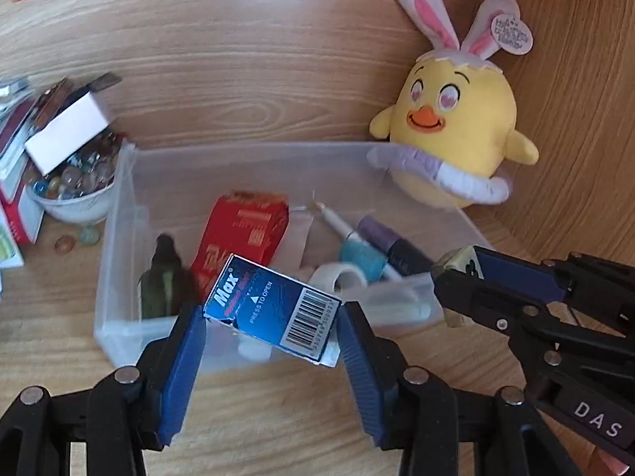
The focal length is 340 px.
Input: After a quarter turn to the right, which edge would the yellow plush chick be closer to, the top or bottom?
Output: bottom
Input: Dragging the yellow plush chick to the left in the image: away from the centre or toward the centre?
Output: toward the centre
